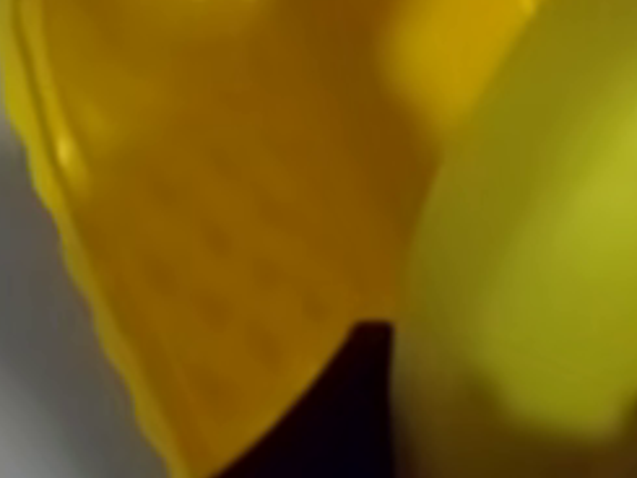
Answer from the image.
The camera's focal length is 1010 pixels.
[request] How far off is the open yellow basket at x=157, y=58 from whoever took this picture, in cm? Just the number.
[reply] 23.6
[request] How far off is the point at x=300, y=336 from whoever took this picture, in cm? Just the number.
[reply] 25.7
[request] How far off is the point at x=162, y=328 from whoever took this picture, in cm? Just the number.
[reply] 21.9
